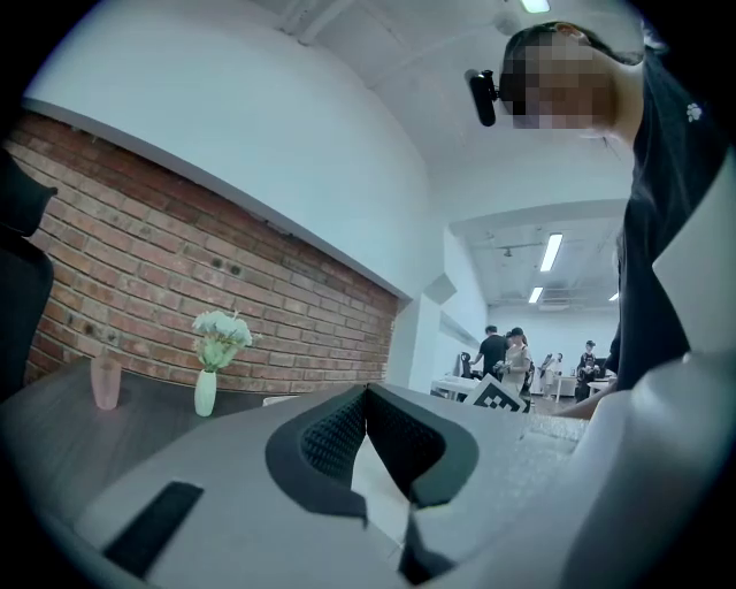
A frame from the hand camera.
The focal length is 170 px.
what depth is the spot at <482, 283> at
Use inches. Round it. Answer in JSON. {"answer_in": 153}
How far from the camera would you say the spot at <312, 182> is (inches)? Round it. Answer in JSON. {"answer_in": 25}
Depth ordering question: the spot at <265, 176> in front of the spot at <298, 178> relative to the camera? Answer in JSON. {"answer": true}
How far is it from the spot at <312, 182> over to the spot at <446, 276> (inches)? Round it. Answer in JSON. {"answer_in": 41}
